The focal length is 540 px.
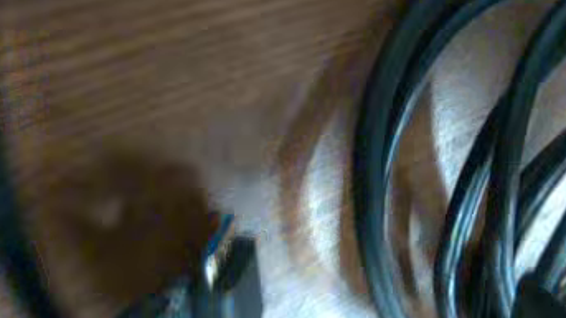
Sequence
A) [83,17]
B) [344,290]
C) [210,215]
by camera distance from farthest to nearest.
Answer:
[344,290]
[210,215]
[83,17]

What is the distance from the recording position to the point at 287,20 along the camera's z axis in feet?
0.328

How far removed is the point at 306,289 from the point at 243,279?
0.094ft

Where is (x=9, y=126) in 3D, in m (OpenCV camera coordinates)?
(-0.040, -0.005, 0.086)

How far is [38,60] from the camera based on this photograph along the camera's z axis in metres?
0.084

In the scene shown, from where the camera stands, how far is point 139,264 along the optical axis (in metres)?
0.103

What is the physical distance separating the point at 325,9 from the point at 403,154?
0.042 m

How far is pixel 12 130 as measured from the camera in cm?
8.6

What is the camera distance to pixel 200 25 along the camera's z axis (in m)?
0.093

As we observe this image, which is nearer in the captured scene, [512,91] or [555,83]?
[512,91]

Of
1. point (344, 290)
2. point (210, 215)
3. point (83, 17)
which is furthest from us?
point (344, 290)

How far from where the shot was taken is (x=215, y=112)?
0.327ft

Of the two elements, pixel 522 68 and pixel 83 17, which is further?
pixel 522 68

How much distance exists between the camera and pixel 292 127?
0.109m

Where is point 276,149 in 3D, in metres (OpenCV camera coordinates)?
(-0.001, -0.002, 0.108)

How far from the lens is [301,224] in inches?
4.64

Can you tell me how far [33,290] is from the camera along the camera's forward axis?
0.316 ft

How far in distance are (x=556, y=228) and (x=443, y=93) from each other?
6.1 cm

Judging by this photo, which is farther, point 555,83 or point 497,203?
point 555,83

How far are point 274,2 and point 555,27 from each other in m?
0.070

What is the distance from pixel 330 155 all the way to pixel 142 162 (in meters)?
0.039

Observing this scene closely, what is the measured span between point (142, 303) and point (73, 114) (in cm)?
3.1

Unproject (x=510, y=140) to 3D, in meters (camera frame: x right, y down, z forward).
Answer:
(0.053, -0.004, 0.118)
